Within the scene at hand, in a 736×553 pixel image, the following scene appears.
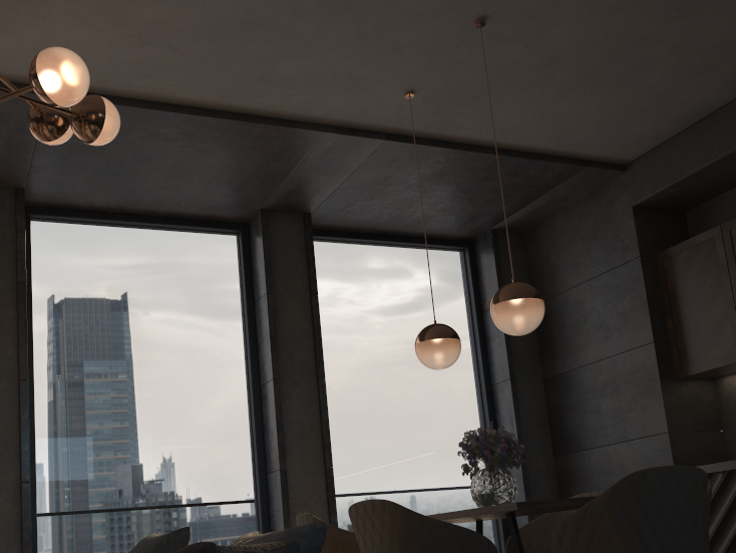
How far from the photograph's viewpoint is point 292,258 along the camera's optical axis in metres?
6.21

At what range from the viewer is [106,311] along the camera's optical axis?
579 centimetres

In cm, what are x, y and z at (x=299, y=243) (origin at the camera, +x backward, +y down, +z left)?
(-628, -23, 48)

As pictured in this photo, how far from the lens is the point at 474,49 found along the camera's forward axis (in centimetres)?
462

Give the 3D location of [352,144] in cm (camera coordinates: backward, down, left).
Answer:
(-538, -78, 9)

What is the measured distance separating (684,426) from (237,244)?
3292 millimetres

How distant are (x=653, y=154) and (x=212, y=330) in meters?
3.18

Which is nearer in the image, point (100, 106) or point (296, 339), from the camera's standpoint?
point (100, 106)

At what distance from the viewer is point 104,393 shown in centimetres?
561

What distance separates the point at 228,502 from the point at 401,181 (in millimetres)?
2420

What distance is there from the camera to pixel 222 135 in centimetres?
512

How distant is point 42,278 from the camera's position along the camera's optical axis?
5.68 meters

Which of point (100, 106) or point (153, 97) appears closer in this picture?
point (100, 106)

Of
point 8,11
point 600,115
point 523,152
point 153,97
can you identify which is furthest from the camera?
point 523,152

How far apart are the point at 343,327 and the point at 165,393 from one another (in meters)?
1.43

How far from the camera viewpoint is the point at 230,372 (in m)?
6.03

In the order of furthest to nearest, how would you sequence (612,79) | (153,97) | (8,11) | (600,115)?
1. (600,115)
2. (612,79)
3. (153,97)
4. (8,11)

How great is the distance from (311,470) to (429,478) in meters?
1.09

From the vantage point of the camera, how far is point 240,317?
6.19 m

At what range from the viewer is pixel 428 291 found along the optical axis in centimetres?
696

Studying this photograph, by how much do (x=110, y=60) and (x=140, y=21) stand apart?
362 millimetres

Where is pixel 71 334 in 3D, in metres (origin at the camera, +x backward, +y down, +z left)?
(-5.64, 0.37, 1.90)

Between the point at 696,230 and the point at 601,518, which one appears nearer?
the point at 601,518
